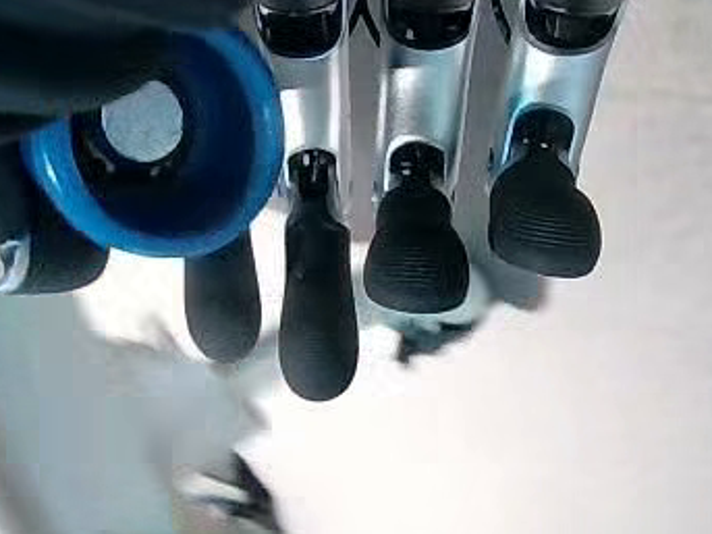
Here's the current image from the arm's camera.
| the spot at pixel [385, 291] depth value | 125 mm |
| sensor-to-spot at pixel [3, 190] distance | 68 mm |
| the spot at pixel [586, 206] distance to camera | 123 mm |
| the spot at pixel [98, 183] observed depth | 77 mm |
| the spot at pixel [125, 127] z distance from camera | 78 mm |
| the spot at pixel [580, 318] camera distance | 596 mm |
